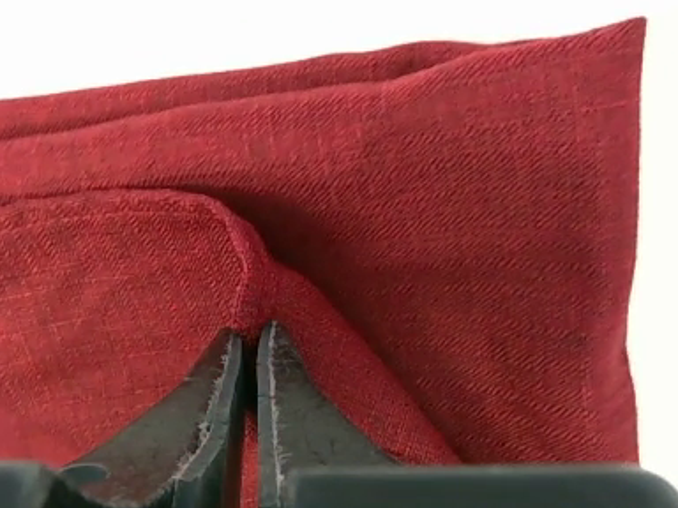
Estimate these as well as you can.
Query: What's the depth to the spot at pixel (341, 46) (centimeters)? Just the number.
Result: 17.2
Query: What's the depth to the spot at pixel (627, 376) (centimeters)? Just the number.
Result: 17.0
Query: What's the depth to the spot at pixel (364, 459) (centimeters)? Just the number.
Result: 8.0
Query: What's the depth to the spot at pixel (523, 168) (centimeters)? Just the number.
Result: 15.1
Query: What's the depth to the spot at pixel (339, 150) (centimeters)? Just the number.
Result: 15.3
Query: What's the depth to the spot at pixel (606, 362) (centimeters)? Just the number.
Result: 16.4
